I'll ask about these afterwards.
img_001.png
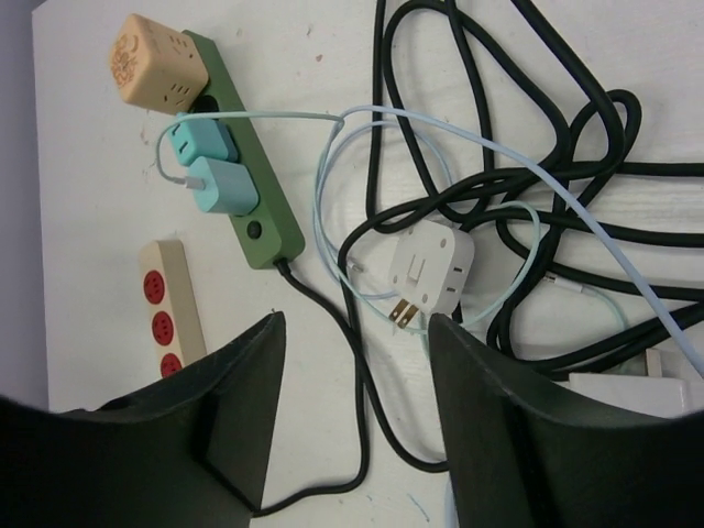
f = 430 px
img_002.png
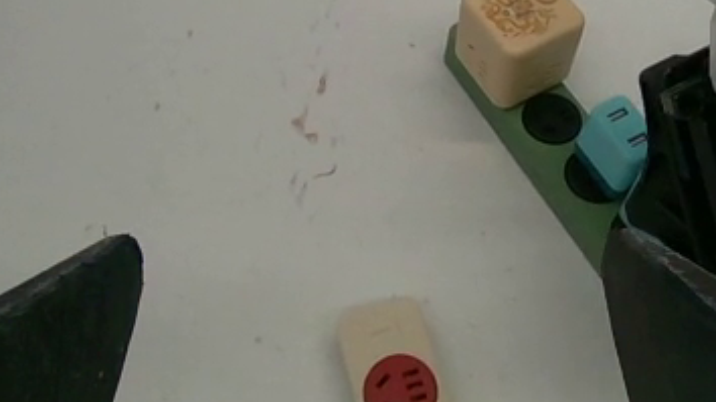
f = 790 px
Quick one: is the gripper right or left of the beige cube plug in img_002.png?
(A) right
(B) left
B
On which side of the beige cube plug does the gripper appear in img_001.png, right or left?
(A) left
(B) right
B
